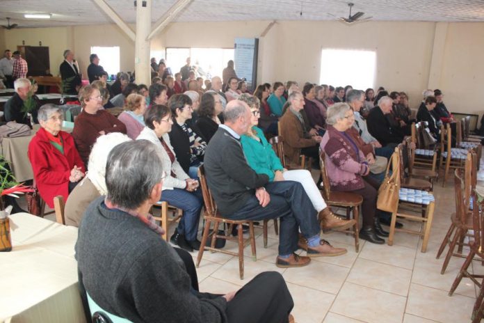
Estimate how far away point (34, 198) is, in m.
3.217
